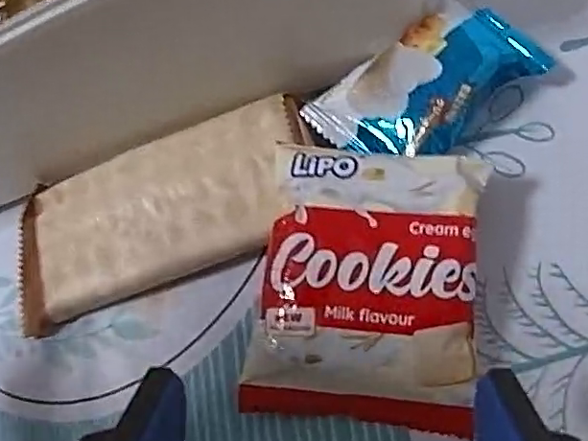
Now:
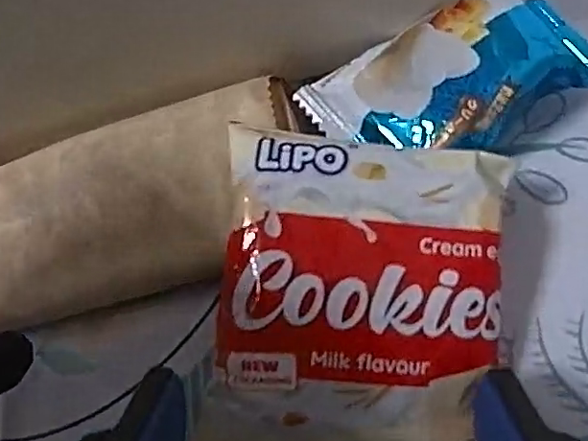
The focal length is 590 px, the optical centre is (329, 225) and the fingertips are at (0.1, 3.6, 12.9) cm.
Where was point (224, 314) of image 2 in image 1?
[265, 281]
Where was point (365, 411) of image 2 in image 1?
[365, 352]
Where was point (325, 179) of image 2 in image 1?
[340, 181]
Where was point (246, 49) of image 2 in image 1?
[260, 73]
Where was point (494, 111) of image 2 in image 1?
[458, 105]
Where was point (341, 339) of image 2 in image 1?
[348, 298]
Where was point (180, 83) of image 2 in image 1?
[208, 103]
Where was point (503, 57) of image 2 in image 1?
[460, 62]
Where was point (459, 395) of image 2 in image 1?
[441, 345]
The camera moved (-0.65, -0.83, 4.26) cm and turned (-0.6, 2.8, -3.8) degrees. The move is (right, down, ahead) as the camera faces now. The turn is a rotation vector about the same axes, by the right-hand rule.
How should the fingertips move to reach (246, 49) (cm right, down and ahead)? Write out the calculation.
Same point in image 1: (260, 73)
Lens distortion: too large to triangulate
Estimated depth ≈ 15.2 cm
Right of the camera ≈ -2.2 cm
Down from the camera ≈ -4.7 cm
Offset = (right, down, depth) − fingertips = (-2.2, -4.7, 15.2) − (0.1, 3.6, 12.9) = (-2.3, -8.3, 2.3) cm
Between the fingers? no
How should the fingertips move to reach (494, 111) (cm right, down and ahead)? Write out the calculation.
Same point in image 1: (458, 105)
Lens distortion: small
Without the rotation = (458, 105) rotated by (0.6, -2.8, 3.8) degrees = (436, 108)
Shift in x = 436 − 494 = -58 px
Pixels from centre = 436 − 329 = 107 px
Depth = (focal length × move right − pixels from centre × move ahead) ÷ shift = (590 × (-0.65) − 107 × 4.26) ÷ (-58) = (-383.5 − 455.82) ÷ (-58) = -839.32 ÷ (-58) = 14.5 cm
Right of the camera ≈ 4.2 cm
Down from the camera ≈ -2.9 cm
Offset = (right, down, depth) − fingertips = (4.2, -2.9, 14.5) − (0.1, 3.6, 12.9) = (4.1, -6.5, 1.6) cm
Between the fingers? no
